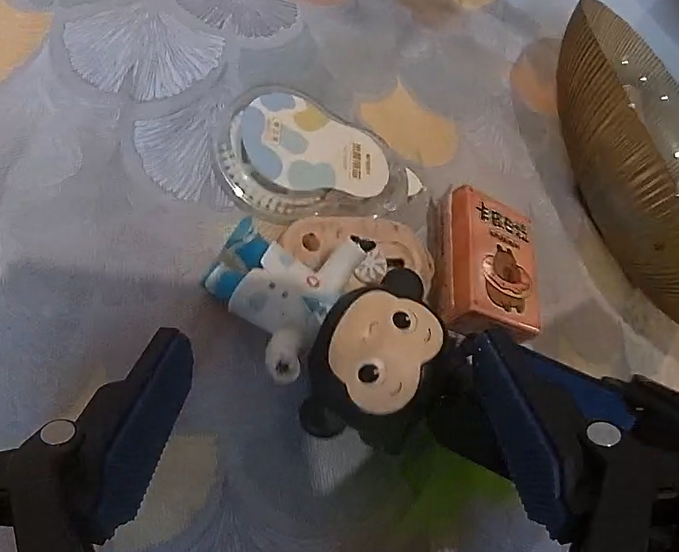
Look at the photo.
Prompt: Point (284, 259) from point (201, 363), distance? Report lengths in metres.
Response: 0.036

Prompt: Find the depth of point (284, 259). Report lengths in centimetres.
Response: 13.3

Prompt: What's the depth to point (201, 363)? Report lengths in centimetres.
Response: 12.7

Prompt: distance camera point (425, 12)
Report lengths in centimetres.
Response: 25.1

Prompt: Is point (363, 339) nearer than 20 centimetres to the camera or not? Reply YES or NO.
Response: YES

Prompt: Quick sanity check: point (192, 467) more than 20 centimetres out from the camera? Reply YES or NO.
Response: NO

